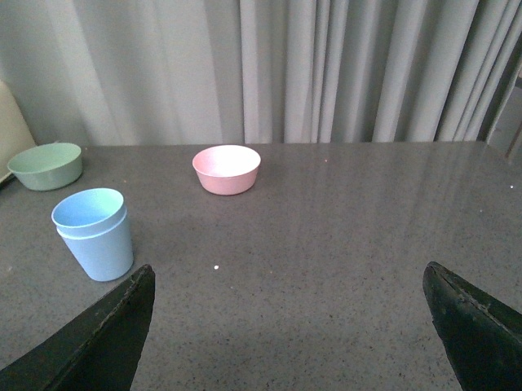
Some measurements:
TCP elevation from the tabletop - 234 millimetres
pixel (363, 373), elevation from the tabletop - 0 millimetres
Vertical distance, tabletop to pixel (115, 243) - 54 millimetres
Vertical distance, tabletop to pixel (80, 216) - 69 millimetres
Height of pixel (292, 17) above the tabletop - 257 millimetres
